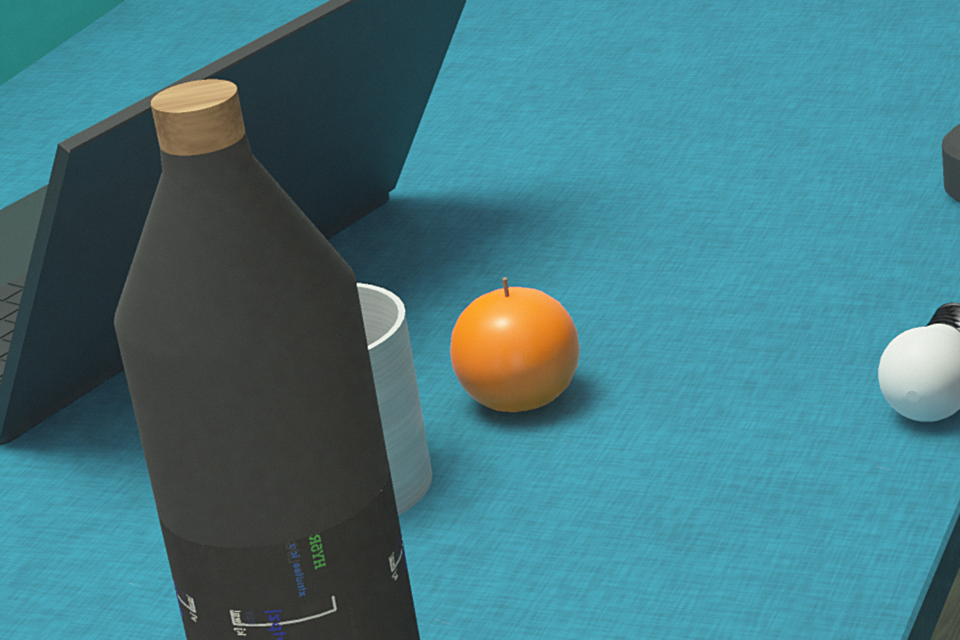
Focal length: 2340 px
- What distance is the spot at pixel (x=781, y=590) from the camera at? Tell me briefly.
- Close to 104 centimeters.
- Tell me the distance from the viewpoint to the spot at pixel (x=426, y=285). Tell me briefly.
- Maybe 138 centimeters.
- Work out how far the bulb at pixel (x=925, y=368) is from the bottle at pixel (x=256, y=398). Answer in a sentence.
- It comes to 43 centimeters.
